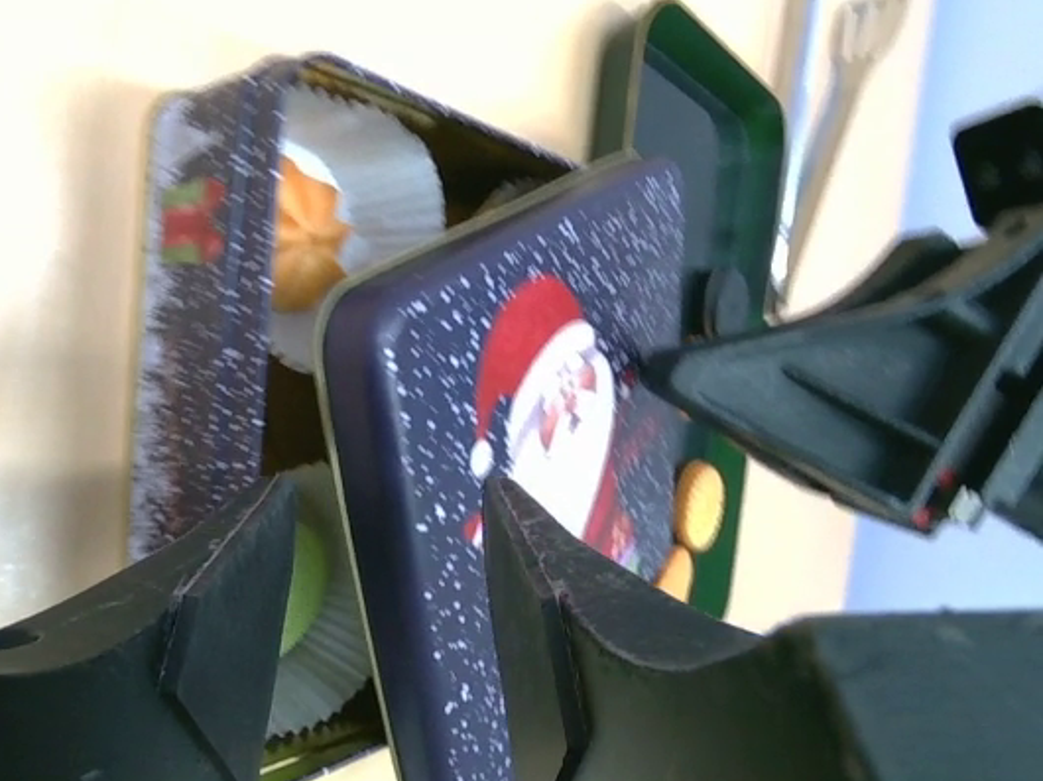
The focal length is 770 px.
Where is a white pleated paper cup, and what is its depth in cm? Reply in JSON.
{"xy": [323, 671], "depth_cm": 19.7}
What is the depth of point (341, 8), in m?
0.226
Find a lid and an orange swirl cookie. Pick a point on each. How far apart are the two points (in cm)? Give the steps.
Lid: at (477, 357), depth ~ 17.2 cm
Orange swirl cookie: at (309, 235), depth ~ 18.1 cm
Gap across the image ~ 4.9 cm
Depth gap = 18.1 - 17.2 = 0.9 cm
Straight-line distance = sqrt(gap across the image**2 + depth gap**2) = sqrt(4.9**2 + 0.9**2) = 5.0 cm
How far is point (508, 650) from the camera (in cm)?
11.5
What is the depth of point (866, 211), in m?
0.650
